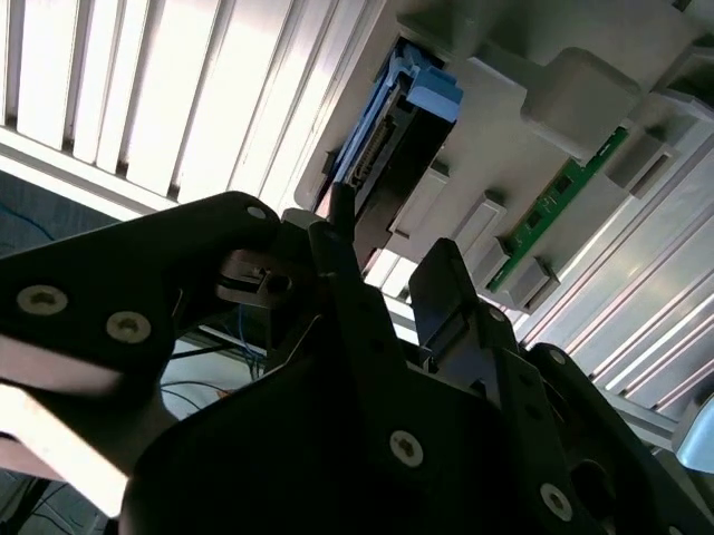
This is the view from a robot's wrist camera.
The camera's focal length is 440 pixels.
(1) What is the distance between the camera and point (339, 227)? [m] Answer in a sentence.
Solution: The camera is separated from point (339, 227) by 0.122 m.
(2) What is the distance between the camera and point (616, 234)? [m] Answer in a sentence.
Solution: The camera is separated from point (616, 234) by 0.328 m.
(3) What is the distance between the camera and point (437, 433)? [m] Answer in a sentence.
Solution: The camera is separated from point (437, 433) by 0.069 m.
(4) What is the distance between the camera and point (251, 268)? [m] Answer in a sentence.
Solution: The camera is separated from point (251, 268) by 0.102 m.
